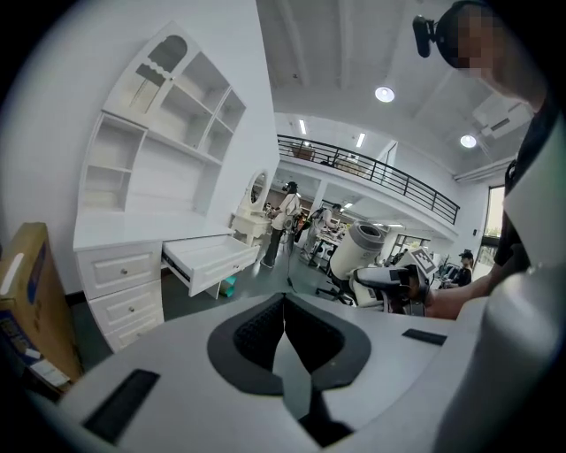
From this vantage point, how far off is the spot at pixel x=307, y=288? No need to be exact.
2.0 m

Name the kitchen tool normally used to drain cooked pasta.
A colander

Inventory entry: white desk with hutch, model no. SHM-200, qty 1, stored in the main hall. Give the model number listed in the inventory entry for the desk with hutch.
SHM-200

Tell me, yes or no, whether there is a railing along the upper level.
Yes, a black one.

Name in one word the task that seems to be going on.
Teleoperation

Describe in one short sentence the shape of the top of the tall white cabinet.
The top of the cabinet is arched.

